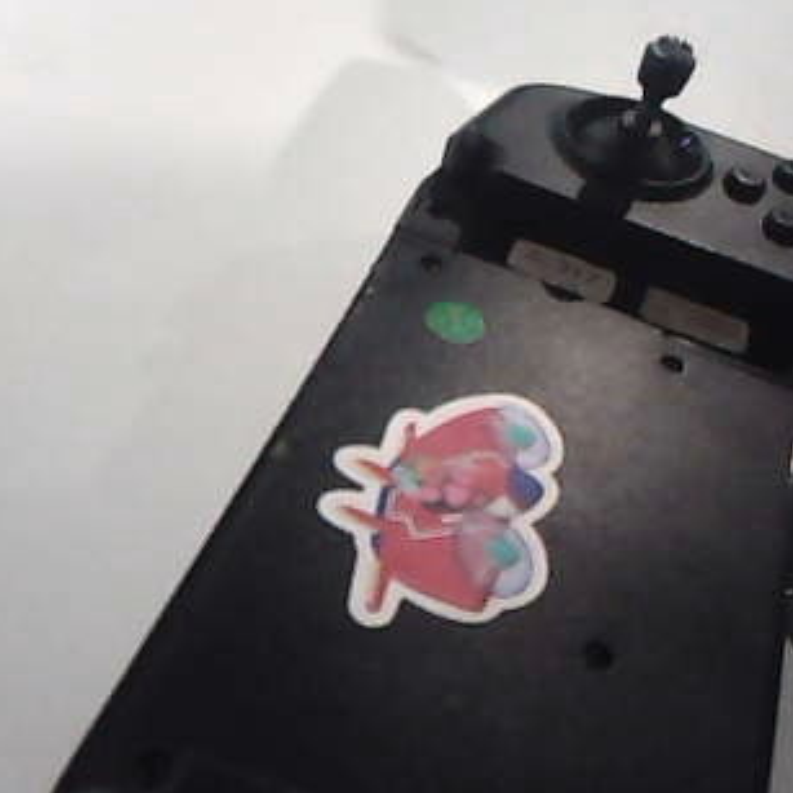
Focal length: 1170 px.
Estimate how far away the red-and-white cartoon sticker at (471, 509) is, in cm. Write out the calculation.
True size ≈ 3.5 cm
Endpoints: (319, 513), (553, 507)
Apparent size = √((553 − 319)² + (513 − 507)²) = 234 px
Depth = focal length × true size ÷ apparent size = 1170 × 3.5 ÷ 234 = 17.5 cm
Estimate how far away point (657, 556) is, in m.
0.172
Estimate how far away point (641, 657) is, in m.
0.159
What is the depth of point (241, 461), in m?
0.201
